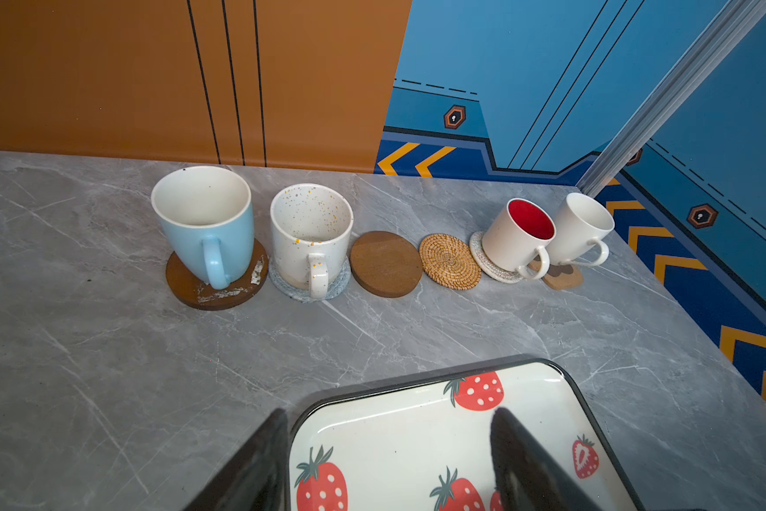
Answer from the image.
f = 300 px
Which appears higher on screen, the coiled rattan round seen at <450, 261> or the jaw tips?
The coiled rattan round seen at <450, 261>.
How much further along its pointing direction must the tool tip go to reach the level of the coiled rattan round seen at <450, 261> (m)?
0.359 metres.
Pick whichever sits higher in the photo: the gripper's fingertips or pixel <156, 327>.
Pixel <156, 327>.
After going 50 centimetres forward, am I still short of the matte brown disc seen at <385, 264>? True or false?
False.
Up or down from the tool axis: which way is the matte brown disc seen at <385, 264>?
Down.
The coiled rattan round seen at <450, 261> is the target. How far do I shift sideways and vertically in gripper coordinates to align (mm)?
Right: 100 millimetres, down: 129 millimetres.
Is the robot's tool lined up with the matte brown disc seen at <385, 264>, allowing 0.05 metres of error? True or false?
False.
